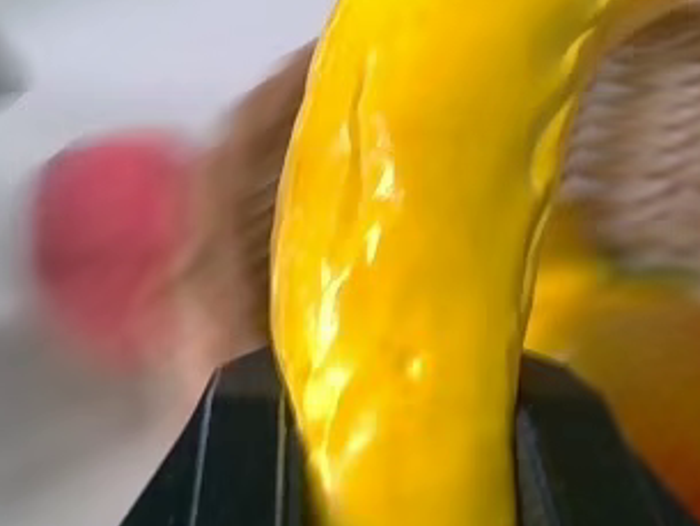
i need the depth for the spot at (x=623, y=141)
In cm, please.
26.3cm from the camera.

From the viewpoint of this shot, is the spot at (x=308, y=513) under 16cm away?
Yes

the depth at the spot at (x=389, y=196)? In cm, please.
I'd estimate 7.5cm.

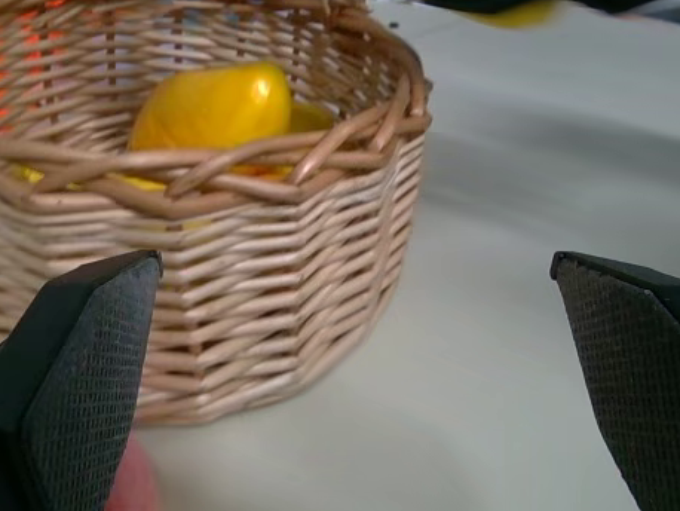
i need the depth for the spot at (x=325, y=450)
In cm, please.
19.3cm from the camera.

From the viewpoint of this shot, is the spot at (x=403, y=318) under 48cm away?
Yes

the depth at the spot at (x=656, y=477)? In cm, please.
I'd estimate 7.8cm.

